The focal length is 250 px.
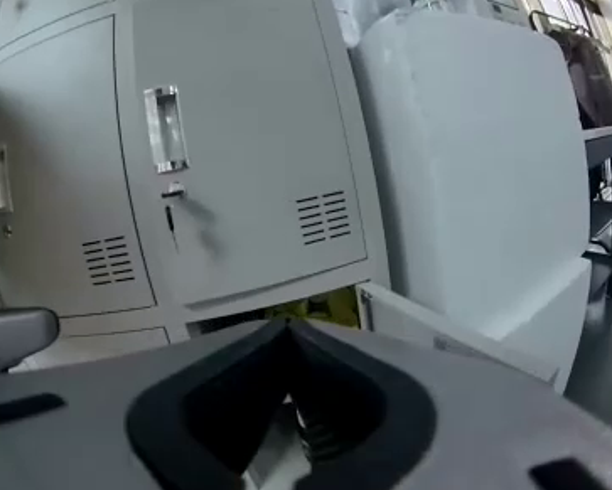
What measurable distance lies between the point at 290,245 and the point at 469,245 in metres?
0.243

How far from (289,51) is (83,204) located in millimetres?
341

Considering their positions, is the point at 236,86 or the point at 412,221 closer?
the point at 236,86

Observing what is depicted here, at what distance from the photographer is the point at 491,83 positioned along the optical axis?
285 mm

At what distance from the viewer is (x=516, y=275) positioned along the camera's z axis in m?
0.365

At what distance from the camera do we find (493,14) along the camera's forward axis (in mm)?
777

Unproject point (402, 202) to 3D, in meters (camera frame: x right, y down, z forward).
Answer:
(0.143, -0.059, 0.364)

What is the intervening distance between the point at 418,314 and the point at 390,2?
0.495 m

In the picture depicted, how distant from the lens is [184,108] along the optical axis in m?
0.257

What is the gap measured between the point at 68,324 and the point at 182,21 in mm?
461

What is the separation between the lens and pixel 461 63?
0.267 metres

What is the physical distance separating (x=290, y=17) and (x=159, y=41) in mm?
183

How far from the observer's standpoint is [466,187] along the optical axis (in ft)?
0.995

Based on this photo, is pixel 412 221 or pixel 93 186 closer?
pixel 93 186

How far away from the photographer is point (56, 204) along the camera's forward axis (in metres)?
0.250

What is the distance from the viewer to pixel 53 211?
0.823 ft

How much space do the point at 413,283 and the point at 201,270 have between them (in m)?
0.313

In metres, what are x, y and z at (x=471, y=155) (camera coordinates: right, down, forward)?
(0.224, -0.111, 0.296)

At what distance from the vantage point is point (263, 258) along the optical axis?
318mm

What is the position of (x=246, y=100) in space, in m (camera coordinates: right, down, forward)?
(-0.072, -0.177, 0.274)

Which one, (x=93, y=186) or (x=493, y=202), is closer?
(x=93, y=186)
